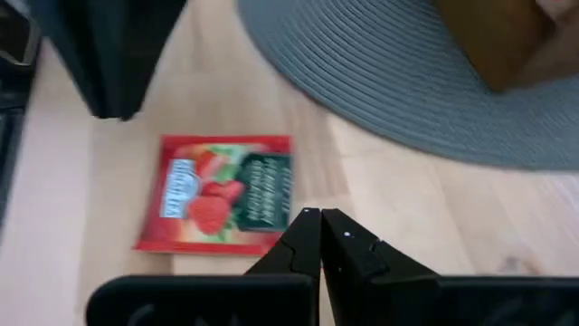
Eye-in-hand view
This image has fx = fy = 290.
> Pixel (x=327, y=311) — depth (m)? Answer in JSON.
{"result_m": 0.135}
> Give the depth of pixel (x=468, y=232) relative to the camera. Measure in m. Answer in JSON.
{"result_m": 0.139}
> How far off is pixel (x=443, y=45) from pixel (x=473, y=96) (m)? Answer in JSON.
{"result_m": 0.040}
